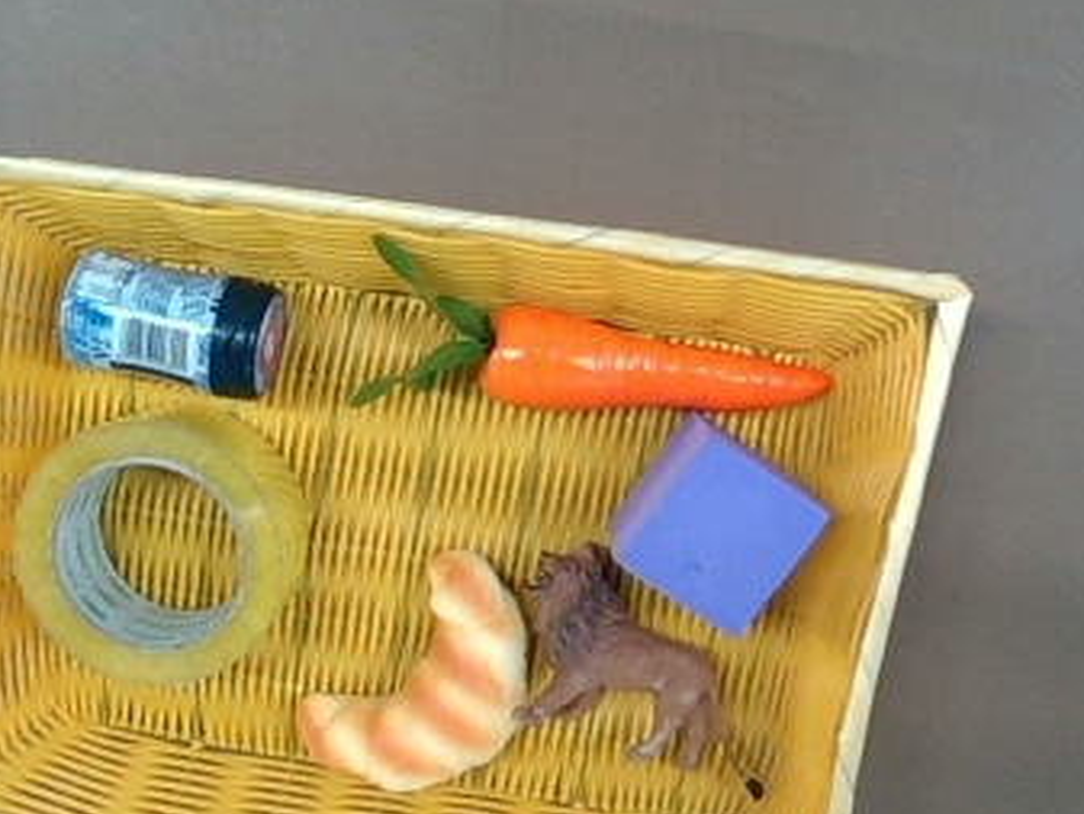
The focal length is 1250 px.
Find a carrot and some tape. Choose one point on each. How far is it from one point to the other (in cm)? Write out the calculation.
Carrot: pixel (545, 355), depth ≈ 49.4 cm
Tape: pixel (85, 603), depth ≈ 52.3 cm
Offset across the image ≈ 21.8 cm
Depth offset = 52.3 − 49.4 = 2.9 cm
Straight-line distance = √(offset across the image² + depth offset²) = √(21.8² + 2.9²) = 22.0 cm
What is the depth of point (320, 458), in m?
0.54
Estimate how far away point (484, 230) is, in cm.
45.6
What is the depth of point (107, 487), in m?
0.54
